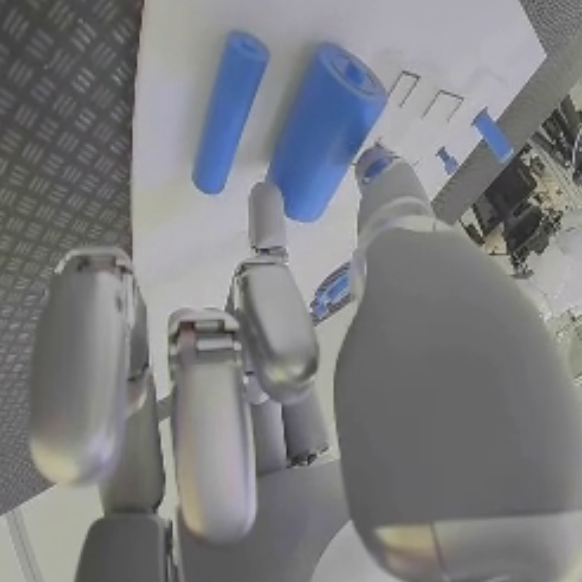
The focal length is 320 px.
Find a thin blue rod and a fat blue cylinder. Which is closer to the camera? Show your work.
Thin blue rod: pixel (228, 110), depth ≈ 9.6 cm
Fat blue cylinder: pixel (325, 131), depth ≈ 11.9 cm
Compare the depths: 9.6 < 11.9
Closer to the camera: thin blue rod
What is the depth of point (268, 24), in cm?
9.6
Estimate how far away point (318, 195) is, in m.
0.139
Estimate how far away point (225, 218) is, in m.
0.166
